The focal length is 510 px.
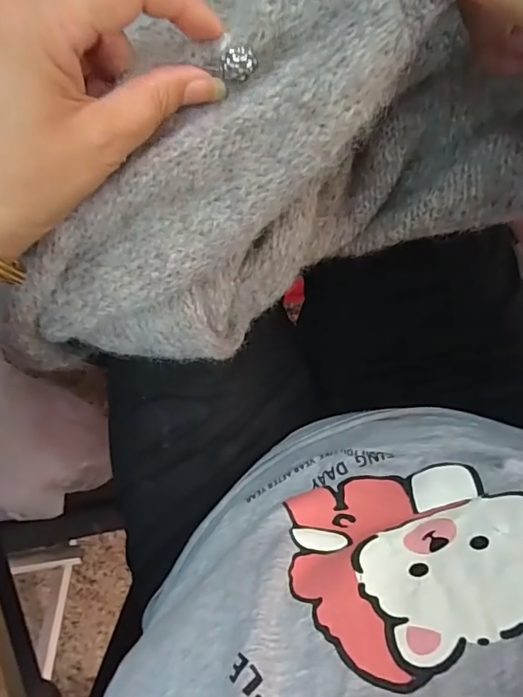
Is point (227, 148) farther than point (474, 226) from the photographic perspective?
No

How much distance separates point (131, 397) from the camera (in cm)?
33.9

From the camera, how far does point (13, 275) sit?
0.197 m

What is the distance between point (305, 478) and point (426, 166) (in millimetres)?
194

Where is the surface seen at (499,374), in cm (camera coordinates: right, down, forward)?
(16.6, 1.8, 35.4)

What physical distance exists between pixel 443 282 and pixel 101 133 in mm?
260

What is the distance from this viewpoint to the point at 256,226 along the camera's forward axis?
8.55 inches

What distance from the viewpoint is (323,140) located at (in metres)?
0.196

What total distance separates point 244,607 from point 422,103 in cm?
26.1

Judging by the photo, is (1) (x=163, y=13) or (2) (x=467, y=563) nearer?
(1) (x=163, y=13)

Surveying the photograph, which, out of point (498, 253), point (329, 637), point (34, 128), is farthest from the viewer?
point (498, 253)

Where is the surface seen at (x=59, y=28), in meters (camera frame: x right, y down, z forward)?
(-0.062, -0.098, 0.154)

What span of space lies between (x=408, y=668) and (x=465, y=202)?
0.217m

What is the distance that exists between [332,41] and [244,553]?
0.711 ft

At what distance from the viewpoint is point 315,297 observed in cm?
39.5

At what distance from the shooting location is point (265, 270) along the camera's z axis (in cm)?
26.2

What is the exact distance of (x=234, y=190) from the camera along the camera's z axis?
20.8 centimetres

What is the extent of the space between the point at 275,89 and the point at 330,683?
21.6 cm

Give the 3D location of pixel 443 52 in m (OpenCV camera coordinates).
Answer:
(0.087, -0.142, 0.243)

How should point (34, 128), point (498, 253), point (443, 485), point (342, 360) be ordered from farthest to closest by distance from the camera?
point (342, 360) → point (498, 253) → point (443, 485) → point (34, 128)

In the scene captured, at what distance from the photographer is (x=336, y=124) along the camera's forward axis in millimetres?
193

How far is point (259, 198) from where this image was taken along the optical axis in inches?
8.20

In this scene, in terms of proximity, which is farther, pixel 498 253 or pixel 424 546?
pixel 498 253
